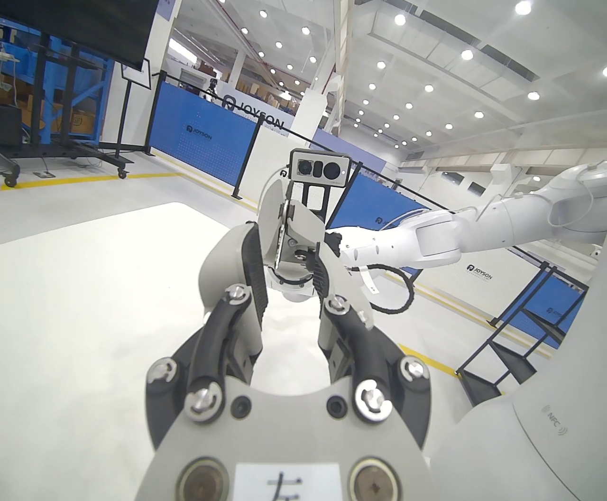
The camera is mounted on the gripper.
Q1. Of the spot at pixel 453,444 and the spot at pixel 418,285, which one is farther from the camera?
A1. the spot at pixel 418,285

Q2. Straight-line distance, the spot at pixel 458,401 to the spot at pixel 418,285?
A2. approximately 2.35 meters

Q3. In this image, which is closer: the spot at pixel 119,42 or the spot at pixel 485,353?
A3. the spot at pixel 119,42

